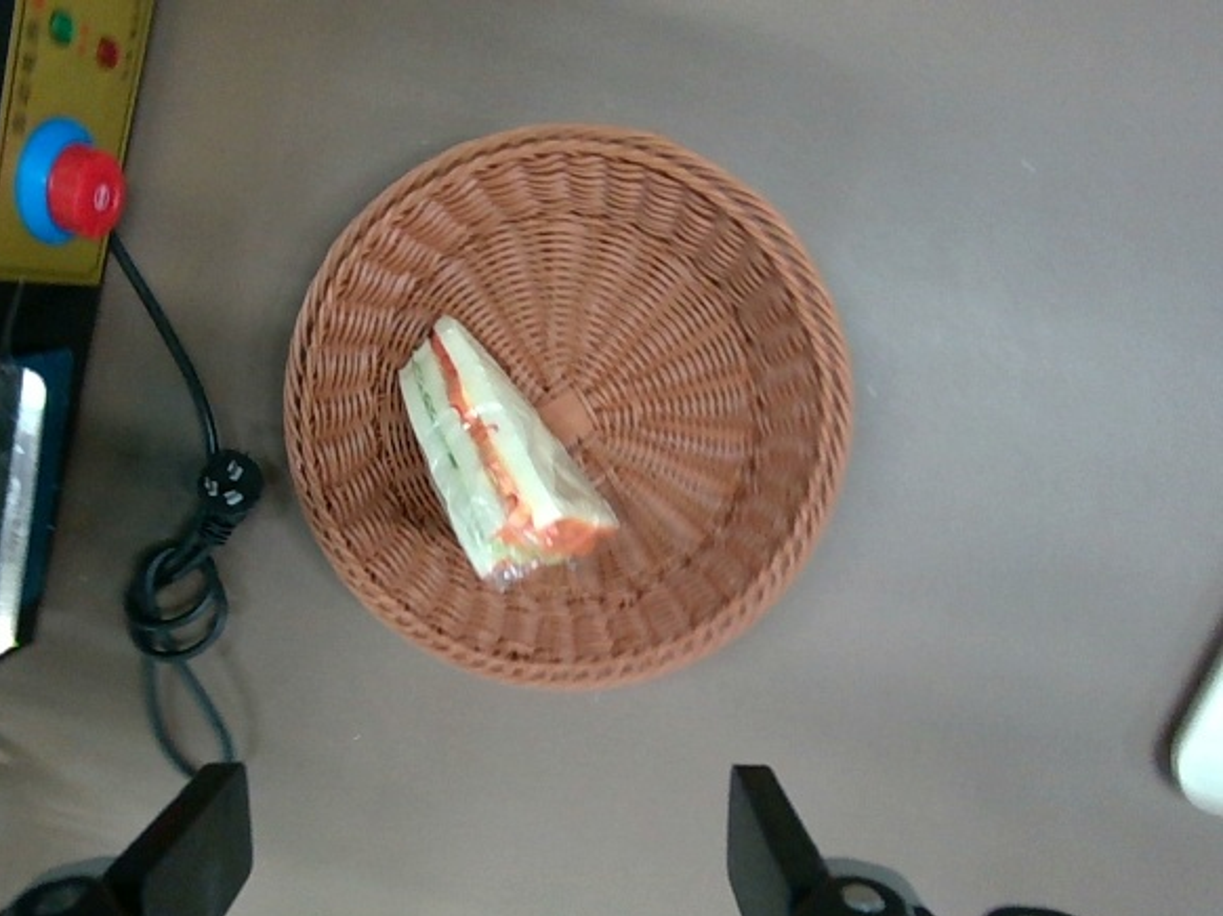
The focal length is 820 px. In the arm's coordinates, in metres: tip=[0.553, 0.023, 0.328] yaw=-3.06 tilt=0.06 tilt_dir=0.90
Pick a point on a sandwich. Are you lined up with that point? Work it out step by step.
Sandwich: pixel (499, 450)
Spot straight below the gripper: (545, 537)
Offset right in the picture ≈ -0.022 m
Offset up in the picture ≈ 0.035 m
Picture right, in the arm's axes = (cos(yaw), sin(yaw)) = (cos(-3.06), sin(-3.06)) = (-0.997, -0.082)
Picture up, in the arm's axes = (-sin(yaw), cos(yaw)) = (0.082, -0.997)
Move = offset right · picture right + offset up · picture up = -0.022 · (-0.997, -0.082) + 0.035 · (0.082, -0.997) = (0.025, -0.033) m
Goal = tip + move = (0.553, 0.023) + (0.025, -0.033) = (0.578, -0.010) m
Length of the move = √(0.025² + (-0.033)²) = 0.041 m
Lined up (within 0.02 m)? 0.041 ≥ 0.02, so no
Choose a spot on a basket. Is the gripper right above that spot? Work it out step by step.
Basket: pixel (761, 276)
Spot straight below the gripper: (545, 537)
Offset right in the picture ≈ 0.108 m
Offset up in the picture ≈ 0.118 m
Picture right, in the arm's axes = (cos(yaw), sin(yaw)) = (cos(-3.06), sin(-3.06)) = (-0.997, -0.082)
Picture up, in the arm's axes = (-sin(yaw), cos(yaw)) = (0.082, -0.997)
Move = offset right · picture right + offset up · picture up = 0.108 · (-0.997, -0.082) + 0.118 · (0.082, -0.997) = (-0.098, -0.127) m
Goal = tip + move = (0.553, 0.023) + (-0.098, -0.127) = (0.455, -0.104) m
Length of the move = √((-0.098)² + (-0.127)²) = 0.160 m
Lined up (within 0.02 m)? 0.160 ≥ 0.02, so no
